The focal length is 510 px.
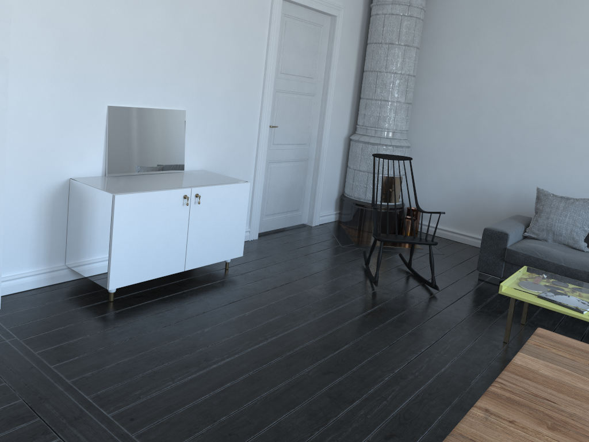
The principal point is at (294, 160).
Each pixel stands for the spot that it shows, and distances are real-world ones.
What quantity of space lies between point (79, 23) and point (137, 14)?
0.45 meters

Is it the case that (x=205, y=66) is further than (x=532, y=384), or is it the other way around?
(x=205, y=66)

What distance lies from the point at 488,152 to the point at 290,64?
239 centimetres

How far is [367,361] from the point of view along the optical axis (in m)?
2.91

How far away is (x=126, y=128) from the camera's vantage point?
12.2ft

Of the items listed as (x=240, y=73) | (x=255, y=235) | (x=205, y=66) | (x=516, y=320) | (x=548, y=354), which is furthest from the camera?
(x=255, y=235)

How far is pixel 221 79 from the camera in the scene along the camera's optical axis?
437cm

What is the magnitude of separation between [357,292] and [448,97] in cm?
290

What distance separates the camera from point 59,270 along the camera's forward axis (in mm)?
3491

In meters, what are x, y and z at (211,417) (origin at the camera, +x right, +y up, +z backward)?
(-0.37, -1.15, -2.26)

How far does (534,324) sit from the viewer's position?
3.69 m

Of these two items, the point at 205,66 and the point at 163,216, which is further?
the point at 205,66

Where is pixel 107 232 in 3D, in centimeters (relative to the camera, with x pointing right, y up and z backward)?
(-117, -45, -317)

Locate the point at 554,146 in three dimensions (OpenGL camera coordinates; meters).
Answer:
(2.66, 0.14, -5.18)

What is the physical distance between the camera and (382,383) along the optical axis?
270 centimetres

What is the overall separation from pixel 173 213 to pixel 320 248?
6.30 ft

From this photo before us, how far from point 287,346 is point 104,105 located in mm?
2049

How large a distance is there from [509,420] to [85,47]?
3.19 m

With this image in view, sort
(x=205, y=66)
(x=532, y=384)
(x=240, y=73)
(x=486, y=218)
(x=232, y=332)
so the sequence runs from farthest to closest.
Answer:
1. (x=486, y=218)
2. (x=240, y=73)
3. (x=205, y=66)
4. (x=232, y=332)
5. (x=532, y=384)

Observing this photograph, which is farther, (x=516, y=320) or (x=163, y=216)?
(x=516, y=320)

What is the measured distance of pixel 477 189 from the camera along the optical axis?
18.6 feet

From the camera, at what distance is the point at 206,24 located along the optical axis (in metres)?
4.15

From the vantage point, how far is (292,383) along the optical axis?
2.60 metres
